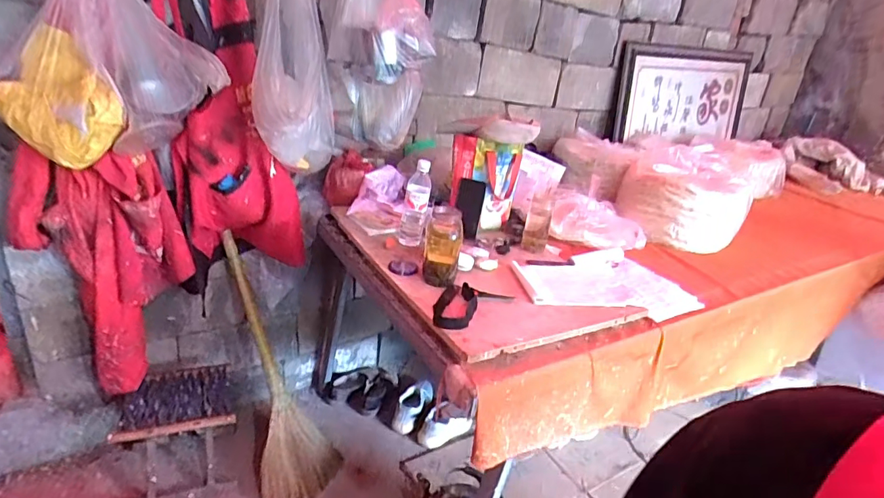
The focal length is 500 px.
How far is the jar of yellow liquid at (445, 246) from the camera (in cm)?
115.4
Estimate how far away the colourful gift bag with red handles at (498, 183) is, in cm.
148.2
